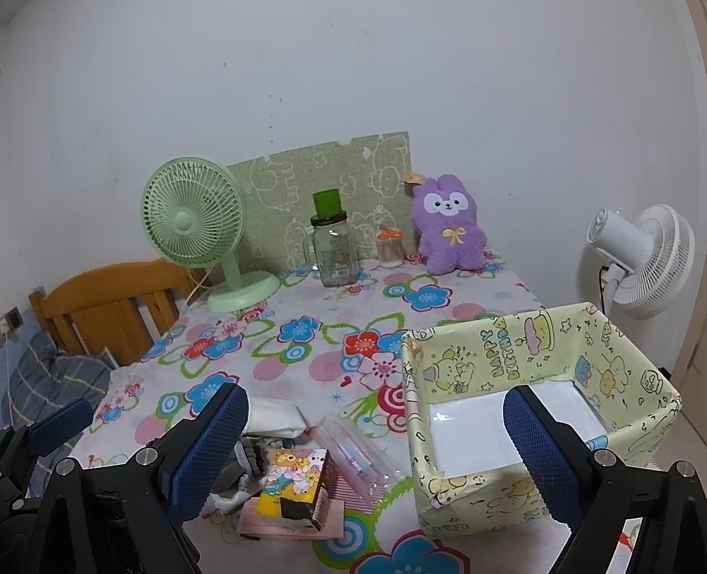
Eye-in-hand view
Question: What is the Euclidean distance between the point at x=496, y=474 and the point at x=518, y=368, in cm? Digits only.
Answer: 17.0

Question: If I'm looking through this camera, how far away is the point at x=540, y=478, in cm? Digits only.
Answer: 7.5

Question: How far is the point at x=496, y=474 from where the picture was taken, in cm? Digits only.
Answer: 13.8

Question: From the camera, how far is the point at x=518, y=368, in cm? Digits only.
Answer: 28.3

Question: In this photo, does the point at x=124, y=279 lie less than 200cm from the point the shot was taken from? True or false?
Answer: True.

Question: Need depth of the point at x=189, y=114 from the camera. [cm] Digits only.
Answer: 64.6

